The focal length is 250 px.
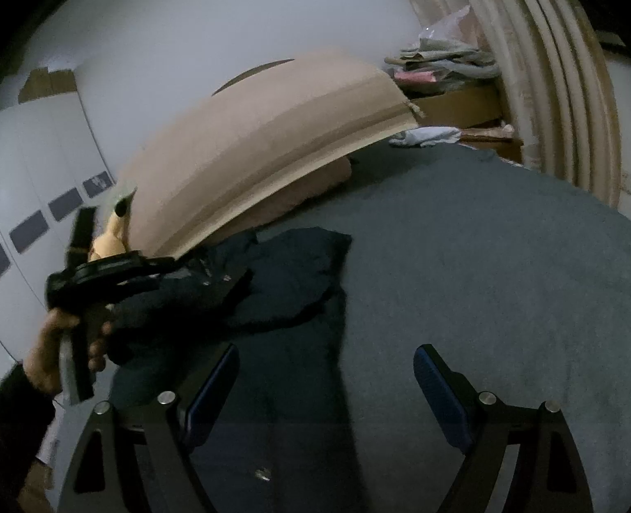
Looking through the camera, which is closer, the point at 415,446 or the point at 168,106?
the point at 415,446

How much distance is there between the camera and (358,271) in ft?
1.245

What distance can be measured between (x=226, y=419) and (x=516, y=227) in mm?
500

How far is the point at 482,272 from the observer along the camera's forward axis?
281mm

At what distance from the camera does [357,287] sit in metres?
0.350

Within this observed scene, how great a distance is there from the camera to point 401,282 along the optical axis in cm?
32.7

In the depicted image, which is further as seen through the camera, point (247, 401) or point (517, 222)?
point (517, 222)

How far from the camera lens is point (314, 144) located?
1.817 feet

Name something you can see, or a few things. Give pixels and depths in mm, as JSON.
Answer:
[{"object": "beige padded headboard", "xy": [259, 150], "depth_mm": 560}, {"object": "grey bed cover", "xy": [484, 273], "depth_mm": 277}, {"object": "jacket", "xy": [295, 273], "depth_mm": 393}, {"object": "white cloth", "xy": [426, 135], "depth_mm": 819}]

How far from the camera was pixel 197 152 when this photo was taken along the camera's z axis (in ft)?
1.972

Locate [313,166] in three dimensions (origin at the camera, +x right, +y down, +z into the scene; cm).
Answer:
(-0.6, -21.7, 58.1)

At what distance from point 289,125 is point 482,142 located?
0.838 m

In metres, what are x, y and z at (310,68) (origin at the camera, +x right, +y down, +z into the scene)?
(-0.021, -0.570, 0.606)

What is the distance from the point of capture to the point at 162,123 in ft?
4.547

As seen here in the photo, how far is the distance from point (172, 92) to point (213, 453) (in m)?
1.953

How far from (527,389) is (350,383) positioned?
18.1 centimetres

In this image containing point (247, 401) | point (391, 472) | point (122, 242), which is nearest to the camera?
point (391, 472)

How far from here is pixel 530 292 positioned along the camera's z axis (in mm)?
221
